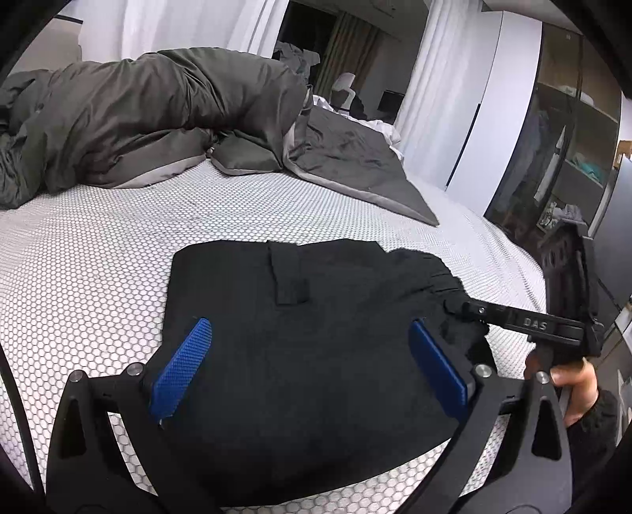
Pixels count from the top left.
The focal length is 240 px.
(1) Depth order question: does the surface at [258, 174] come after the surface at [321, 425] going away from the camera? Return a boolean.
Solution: true
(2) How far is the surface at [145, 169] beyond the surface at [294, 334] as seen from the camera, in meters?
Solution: 0.228 m
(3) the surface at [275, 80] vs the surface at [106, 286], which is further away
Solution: the surface at [275, 80]
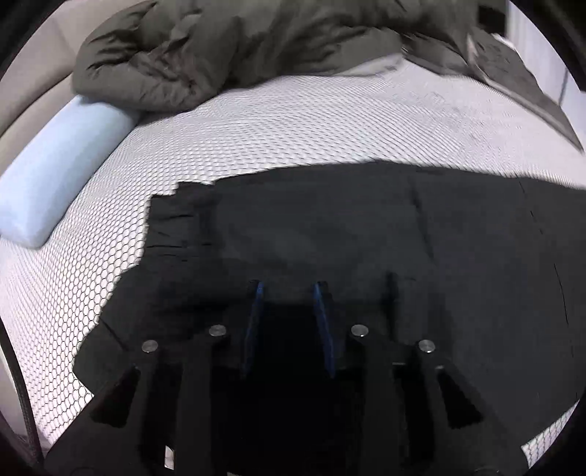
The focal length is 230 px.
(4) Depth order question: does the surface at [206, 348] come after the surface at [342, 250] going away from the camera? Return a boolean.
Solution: false
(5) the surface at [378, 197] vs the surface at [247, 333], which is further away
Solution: the surface at [378, 197]
